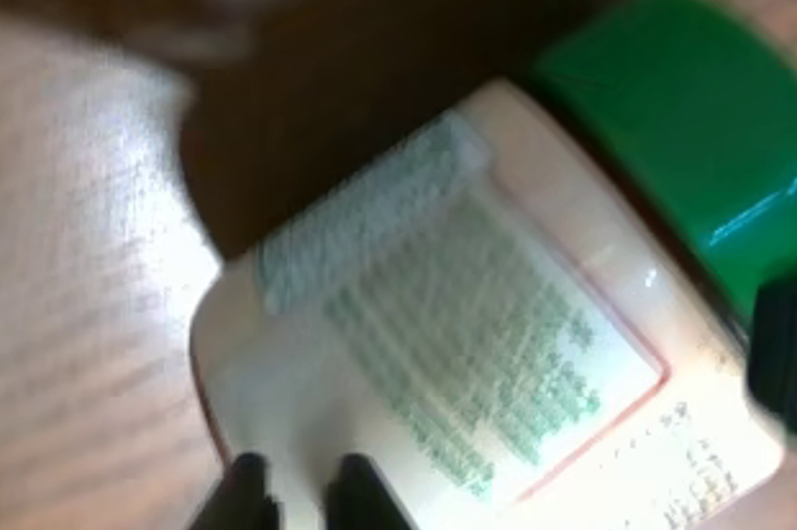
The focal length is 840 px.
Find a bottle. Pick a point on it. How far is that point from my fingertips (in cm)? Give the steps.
Where the fingertips would meet: at (285, 497), depth ≈ 9.5 cm
Bottle: at (477, 326), depth ≈ 9.8 cm
Ahead = object depth − fingertip depth = 9.8 − 9.5 = 0.3 cm
Right of the fingertips ≈ 2.3 cm
Down from the fingertips ≈ -1.9 cm
Straight-line distance = √(ahead² + right² + down²) = √(0.3² + 2.3² + (-1.9)²) = 3.0 cm
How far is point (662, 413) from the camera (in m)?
0.094
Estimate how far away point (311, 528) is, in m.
0.099
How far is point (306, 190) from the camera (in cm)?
14.8
